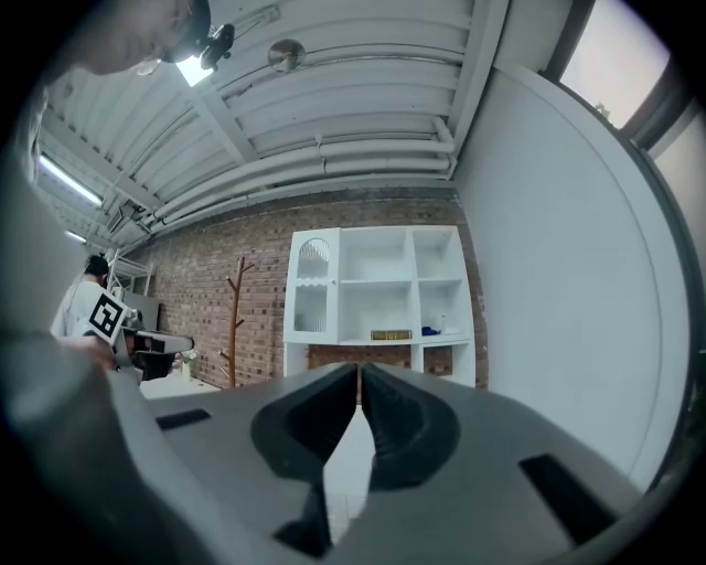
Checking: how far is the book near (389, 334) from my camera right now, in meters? Roughly 0.852m.
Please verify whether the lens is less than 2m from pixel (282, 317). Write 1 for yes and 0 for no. 1
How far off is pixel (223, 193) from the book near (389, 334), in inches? Roughly 77.6in.
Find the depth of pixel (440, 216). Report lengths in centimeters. Roughly 126.0cm.
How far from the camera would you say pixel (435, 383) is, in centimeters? Roughly 6.7cm.
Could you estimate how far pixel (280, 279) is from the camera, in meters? Roughly 1.259m.
